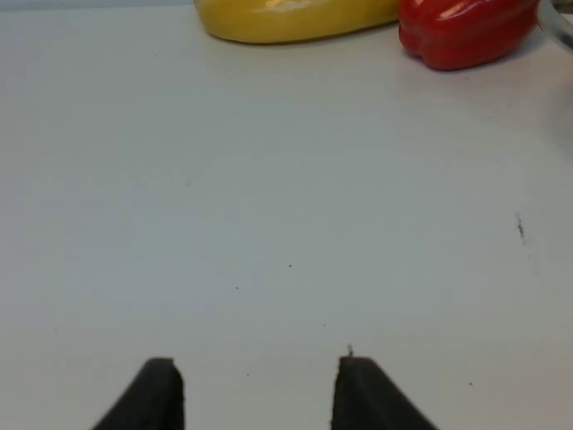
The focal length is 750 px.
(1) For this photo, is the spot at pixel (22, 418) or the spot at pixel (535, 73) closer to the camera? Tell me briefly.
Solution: The spot at pixel (22, 418), I think.
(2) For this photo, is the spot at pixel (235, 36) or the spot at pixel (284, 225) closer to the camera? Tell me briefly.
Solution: The spot at pixel (284, 225), I think.
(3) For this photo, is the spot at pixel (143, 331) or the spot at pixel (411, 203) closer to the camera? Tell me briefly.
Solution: The spot at pixel (143, 331), I think.
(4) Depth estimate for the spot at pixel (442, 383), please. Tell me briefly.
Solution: I'd estimate 296 millimetres.
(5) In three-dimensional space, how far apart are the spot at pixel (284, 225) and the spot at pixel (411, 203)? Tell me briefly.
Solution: The distance is about 66 millimetres.
